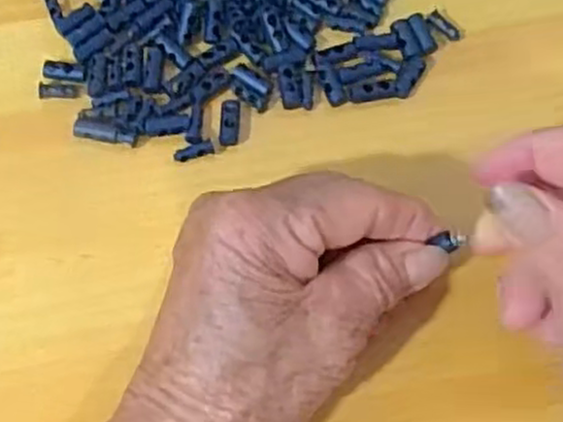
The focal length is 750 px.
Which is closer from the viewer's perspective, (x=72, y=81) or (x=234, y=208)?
(x=234, y=208)

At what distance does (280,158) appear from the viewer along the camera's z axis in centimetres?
30.3

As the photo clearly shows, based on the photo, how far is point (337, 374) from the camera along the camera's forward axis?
0.761 ft

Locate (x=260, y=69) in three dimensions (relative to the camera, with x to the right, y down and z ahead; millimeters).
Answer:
(-9, -59, 310)

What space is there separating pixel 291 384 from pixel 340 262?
0.045 meters

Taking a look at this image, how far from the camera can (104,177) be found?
0.294 meters

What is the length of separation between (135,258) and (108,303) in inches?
0.78

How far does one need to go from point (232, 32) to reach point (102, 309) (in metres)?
0.127

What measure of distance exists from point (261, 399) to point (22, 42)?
184mm

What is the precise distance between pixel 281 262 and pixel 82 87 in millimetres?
131

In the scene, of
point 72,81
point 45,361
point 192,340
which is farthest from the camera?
point 72,81

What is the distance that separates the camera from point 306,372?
0.743ft

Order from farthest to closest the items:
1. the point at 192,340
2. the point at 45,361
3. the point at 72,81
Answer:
the point at 72,81
the point at 45,361
the point at 192,340

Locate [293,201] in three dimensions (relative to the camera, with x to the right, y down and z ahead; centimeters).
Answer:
(0.3, -0.3, 23.3)

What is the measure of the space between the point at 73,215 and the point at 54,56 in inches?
2.75

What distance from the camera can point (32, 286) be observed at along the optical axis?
0.282 m

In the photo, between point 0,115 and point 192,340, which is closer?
point 192,340

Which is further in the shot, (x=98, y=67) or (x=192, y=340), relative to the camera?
(x=98, y=67)

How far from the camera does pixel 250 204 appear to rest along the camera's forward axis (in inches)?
8.97

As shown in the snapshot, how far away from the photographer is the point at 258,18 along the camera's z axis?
1.035ft

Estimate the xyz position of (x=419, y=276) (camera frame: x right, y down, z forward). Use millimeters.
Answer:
(46, 22, 259)

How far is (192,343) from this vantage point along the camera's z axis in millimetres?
223

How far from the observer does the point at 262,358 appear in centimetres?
21.8
